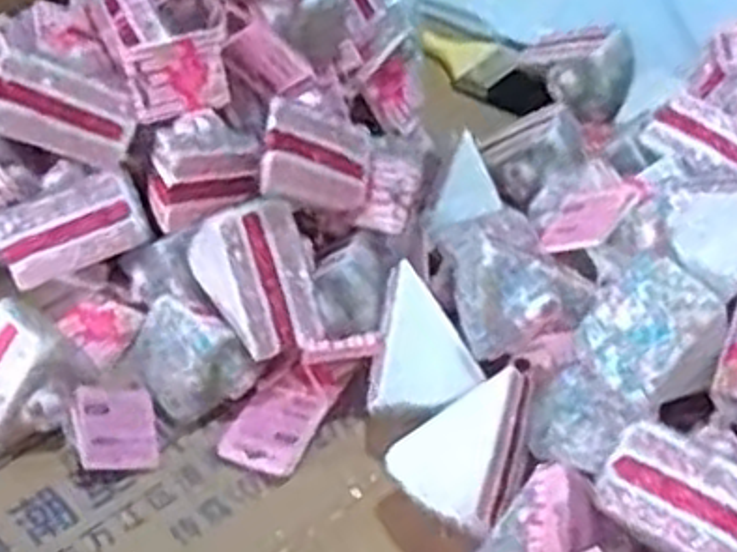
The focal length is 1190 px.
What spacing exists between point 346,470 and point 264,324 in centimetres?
9.8

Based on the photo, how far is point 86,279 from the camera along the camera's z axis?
2.549ft

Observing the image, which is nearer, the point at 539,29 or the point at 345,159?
the point at 345,159

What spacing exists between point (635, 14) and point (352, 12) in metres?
0.412

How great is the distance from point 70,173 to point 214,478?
0.209 meters

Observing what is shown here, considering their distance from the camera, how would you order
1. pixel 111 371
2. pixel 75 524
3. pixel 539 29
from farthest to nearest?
1. pixel 539 29
2. pixel 111 371
3. pixel 75 524

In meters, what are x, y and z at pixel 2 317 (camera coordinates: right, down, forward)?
(-0.208, 0.023, 0.678)

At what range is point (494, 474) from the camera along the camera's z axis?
619mm

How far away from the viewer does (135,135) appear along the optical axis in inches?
28.59

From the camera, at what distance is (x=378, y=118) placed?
0.801 meters

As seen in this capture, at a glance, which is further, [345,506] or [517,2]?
[517,2]

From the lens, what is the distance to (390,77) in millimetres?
815

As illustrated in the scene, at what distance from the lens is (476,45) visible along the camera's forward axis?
1.046 m

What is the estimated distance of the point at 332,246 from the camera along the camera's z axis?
740 millimetres

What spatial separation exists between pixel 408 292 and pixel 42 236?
0.767 feet

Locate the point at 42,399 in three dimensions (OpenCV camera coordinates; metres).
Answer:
(-0.185, 0.070, 0.673)

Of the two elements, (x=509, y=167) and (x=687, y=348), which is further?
(x=509, y=167)

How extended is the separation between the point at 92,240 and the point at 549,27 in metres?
0.517

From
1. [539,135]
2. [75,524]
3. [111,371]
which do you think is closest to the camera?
[75,524]

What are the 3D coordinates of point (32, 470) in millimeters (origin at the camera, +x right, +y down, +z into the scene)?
(-194, 112, 688)

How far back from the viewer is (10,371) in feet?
2.186

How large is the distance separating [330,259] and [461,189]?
0.331 ft

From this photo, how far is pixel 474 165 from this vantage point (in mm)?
765
